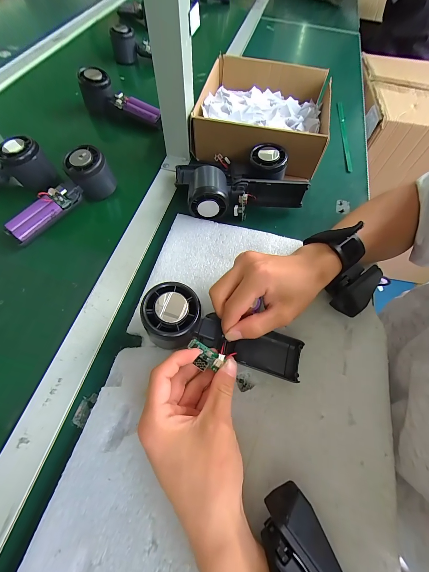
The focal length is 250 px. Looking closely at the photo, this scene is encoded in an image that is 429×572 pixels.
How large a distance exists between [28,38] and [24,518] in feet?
5.569

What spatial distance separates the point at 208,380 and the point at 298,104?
49.0 centimetres

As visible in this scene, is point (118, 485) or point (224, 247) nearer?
point (118, 485)

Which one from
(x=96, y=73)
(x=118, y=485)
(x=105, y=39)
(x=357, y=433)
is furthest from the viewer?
(x=105, y=39)

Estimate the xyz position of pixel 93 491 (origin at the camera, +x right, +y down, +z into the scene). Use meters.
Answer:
(-0.100, 0.169, 0.209)

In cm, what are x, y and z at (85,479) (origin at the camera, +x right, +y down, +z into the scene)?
(-10.9, 16.2, 21.2)

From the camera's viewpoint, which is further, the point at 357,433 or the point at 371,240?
the point at 371,240

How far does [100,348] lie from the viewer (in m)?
0.274

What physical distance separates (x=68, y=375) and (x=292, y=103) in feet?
1.780

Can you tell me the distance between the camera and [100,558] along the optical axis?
0.192 meters

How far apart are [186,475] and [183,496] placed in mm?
12

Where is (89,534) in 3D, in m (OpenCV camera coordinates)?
(-0.098, 0.193, 0.198)

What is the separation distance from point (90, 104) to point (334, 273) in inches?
20.54

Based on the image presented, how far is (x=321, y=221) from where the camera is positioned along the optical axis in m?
0.371

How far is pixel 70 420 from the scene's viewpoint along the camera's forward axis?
9.51 inches

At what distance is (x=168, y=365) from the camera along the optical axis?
20.2 cm

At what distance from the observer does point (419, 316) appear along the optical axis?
27.8cm

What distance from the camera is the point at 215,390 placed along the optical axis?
0.201 m

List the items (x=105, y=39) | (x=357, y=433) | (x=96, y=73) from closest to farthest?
(x=357, y=433)
(x=96, y=73)
(x=105, y=39)

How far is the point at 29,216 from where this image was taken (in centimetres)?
32.1

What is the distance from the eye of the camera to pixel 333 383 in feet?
0.848

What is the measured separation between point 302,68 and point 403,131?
1.301 feet

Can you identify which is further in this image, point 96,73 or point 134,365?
point 96,73
